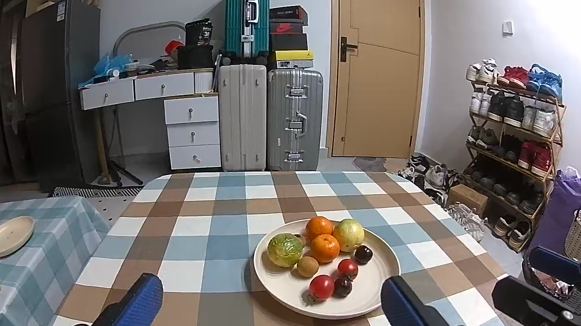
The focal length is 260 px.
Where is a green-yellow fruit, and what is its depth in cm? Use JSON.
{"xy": [285, 249], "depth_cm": 37.5}
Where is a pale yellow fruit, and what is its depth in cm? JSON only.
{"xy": [349, 234], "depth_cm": 41.1}
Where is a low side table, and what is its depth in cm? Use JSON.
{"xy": [63, 222], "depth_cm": 68.9}
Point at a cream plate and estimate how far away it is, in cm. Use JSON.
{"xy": [369, 284], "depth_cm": 35.9}
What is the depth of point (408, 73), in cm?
232.2
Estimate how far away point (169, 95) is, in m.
1.74
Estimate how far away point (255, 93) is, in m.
1.83
